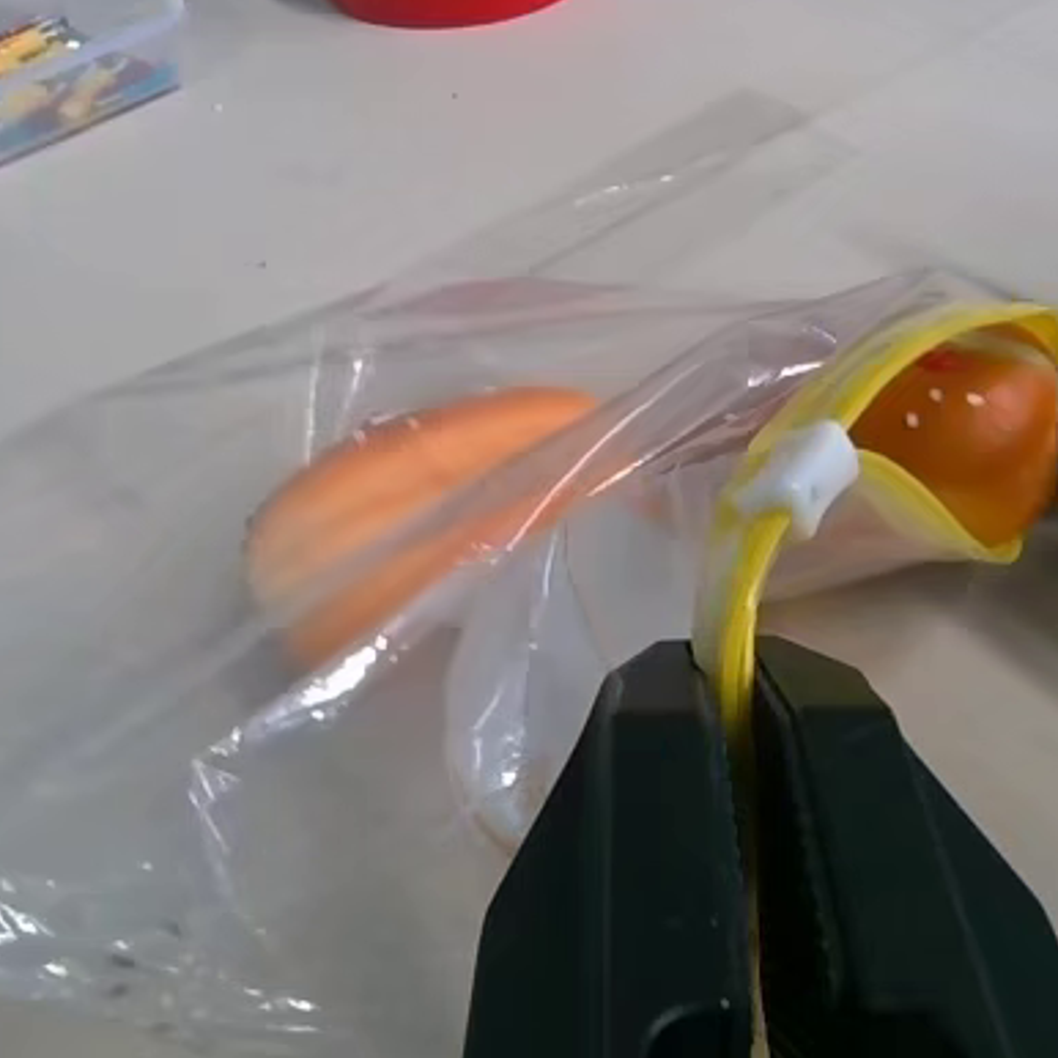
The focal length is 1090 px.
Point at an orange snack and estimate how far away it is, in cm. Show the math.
Location: (401, 467)
Edges: (259, 598), (582, 395)
Span in the image = √((582 − 259)² + (598 − 395)²) = 381 px
Actual span ≈ 7.2 cm
Distance = focal length × actual span ÷ span in the image = 1090 × 7.2 ÷ 381 = 20.6 cm
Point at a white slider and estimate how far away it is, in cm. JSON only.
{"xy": [809, 472], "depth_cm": 9.3}
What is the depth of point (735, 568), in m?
0.089
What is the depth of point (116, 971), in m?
0.161
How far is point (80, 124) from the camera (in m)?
0.357
